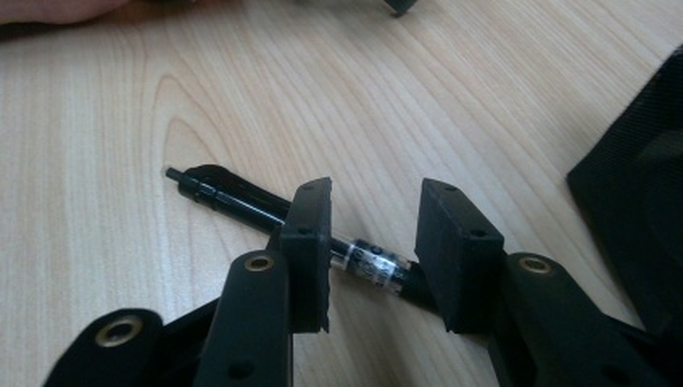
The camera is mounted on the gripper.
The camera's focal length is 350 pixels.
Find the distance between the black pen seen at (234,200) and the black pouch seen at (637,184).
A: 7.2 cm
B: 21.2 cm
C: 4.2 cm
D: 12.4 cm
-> D
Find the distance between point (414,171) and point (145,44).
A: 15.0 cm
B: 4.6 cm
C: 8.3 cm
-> A
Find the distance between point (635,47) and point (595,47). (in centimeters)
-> 1.9 cm
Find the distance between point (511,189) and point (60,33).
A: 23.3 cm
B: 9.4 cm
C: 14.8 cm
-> A
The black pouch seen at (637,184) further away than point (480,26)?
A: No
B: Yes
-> A
